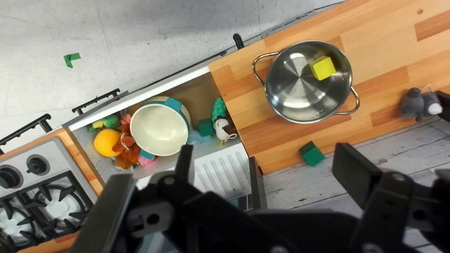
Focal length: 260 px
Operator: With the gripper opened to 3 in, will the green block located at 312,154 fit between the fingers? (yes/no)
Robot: Yes
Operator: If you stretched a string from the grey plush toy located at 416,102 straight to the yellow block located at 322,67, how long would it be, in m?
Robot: 0.173 m
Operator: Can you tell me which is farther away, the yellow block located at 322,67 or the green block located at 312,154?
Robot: The green block
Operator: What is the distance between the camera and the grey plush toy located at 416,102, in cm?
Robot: 43.9 cm
